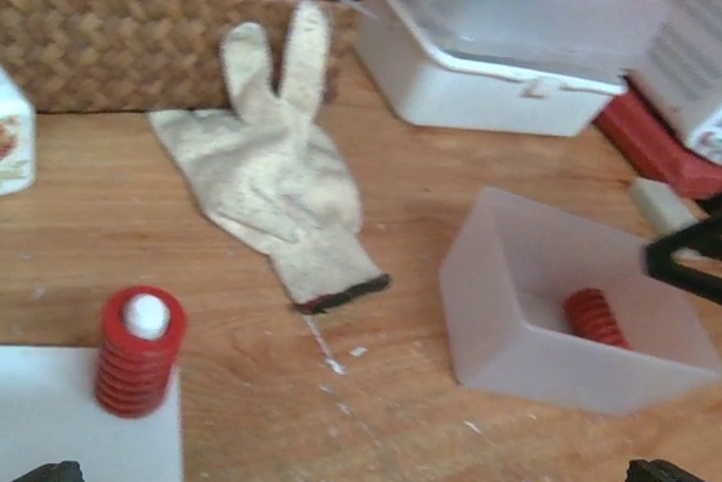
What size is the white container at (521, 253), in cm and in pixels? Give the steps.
Real span ≈ 17.0 cm
Edges: (440, 276), (716, 355)
Span in the image = √((716 − 440)² + (355 − 276)²) = 287 px
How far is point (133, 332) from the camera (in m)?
0.193
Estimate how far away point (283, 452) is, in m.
0.261
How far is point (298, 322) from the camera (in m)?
0.311
